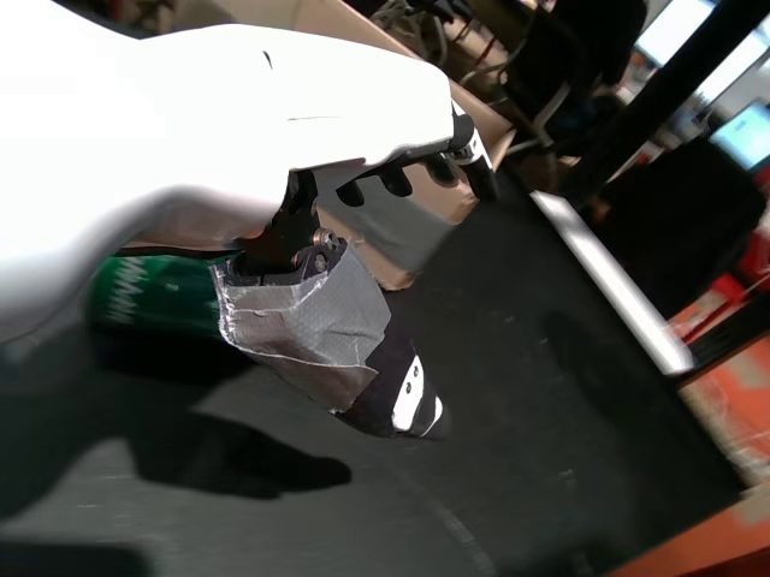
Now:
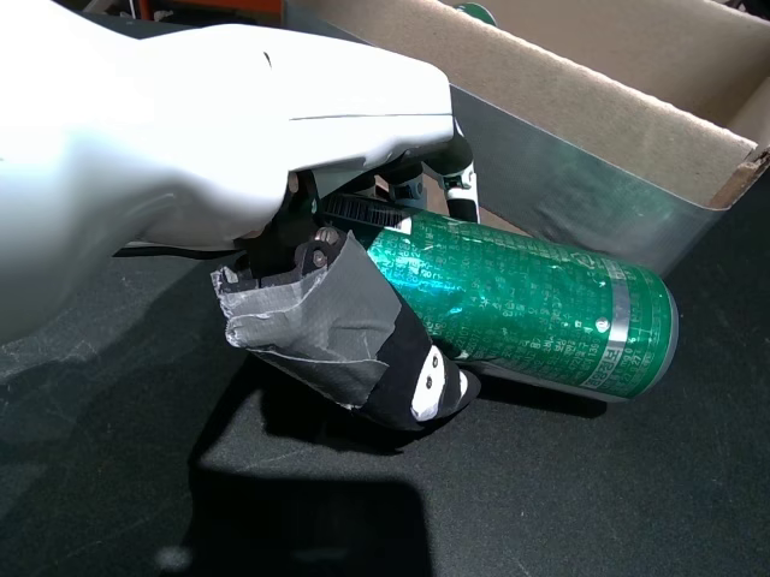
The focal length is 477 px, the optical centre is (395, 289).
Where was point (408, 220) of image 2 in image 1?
hidden
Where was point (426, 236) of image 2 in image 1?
hidden
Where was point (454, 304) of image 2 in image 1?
hidden
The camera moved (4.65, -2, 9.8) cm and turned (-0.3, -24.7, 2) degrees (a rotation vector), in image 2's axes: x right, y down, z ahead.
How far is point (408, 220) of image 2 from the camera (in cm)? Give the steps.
Match in image 1: hidden, so can't triangulate
Depth ≈ 15.3 cm
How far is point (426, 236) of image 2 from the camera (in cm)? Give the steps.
Match in image 1: hidden, so can't triangulate
Depth ≈ 15.2 cm
